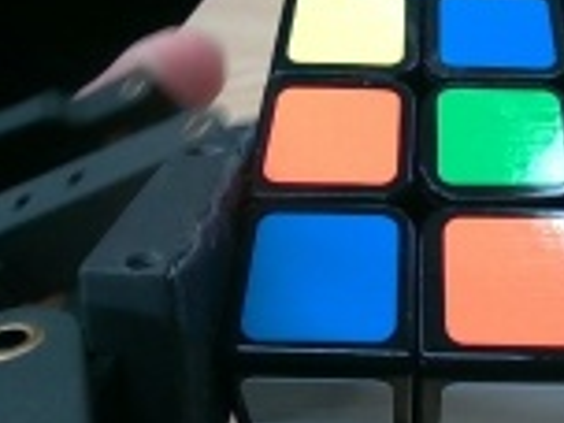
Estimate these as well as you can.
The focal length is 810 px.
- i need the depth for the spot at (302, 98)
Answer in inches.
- around 4.0 inches
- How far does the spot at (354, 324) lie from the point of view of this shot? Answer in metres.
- around 0.080 metres
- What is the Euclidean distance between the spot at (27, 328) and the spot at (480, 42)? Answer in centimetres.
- around 6.4 centimetres
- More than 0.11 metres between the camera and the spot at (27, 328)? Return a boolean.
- false
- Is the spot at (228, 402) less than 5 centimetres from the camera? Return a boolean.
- false
